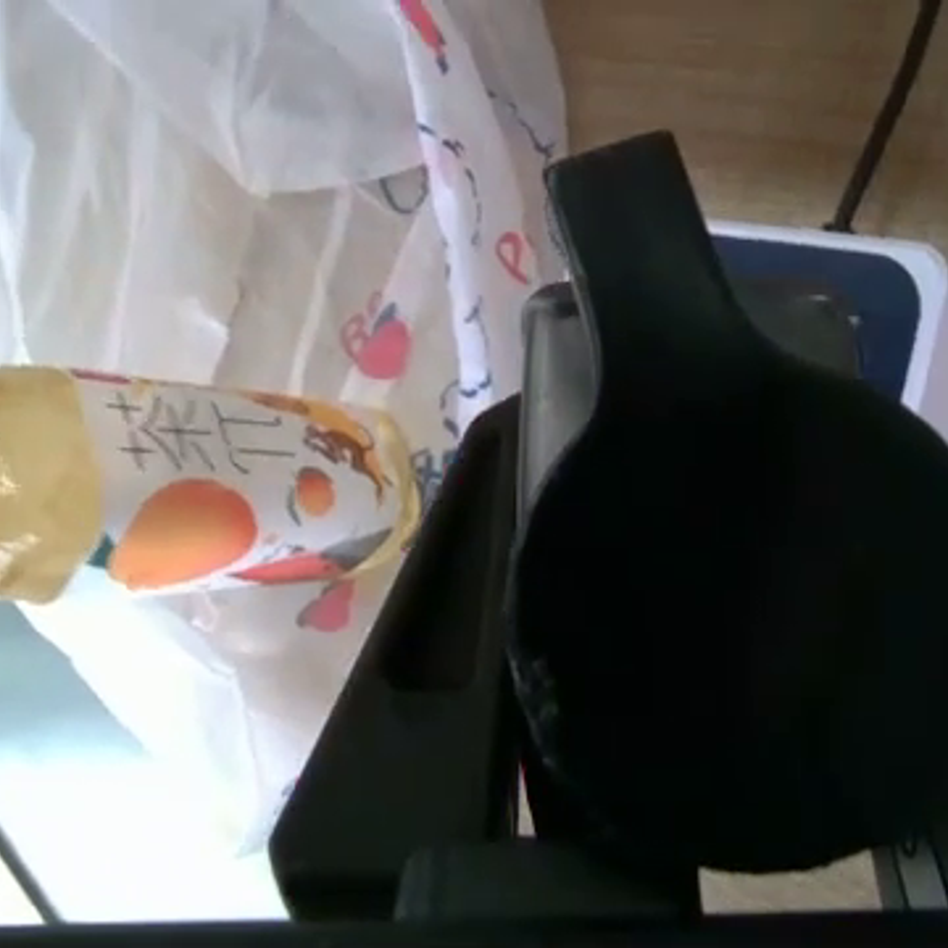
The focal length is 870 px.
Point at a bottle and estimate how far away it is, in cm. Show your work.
Location: (172, 485)
Opposite edges: (94, 375), (94, 567)
Apparent size = 567 − 375 = 192 px
Physical size ≈ 5.5 cm
Distance = focal length × physical size / apparent size = 870 × 5.5 / 192 = 24.9 cm
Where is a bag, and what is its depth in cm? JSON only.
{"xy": [188, 193], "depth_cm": 36.8}
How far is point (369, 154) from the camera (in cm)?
34.2
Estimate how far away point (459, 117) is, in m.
0.245
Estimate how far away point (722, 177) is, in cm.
25.9
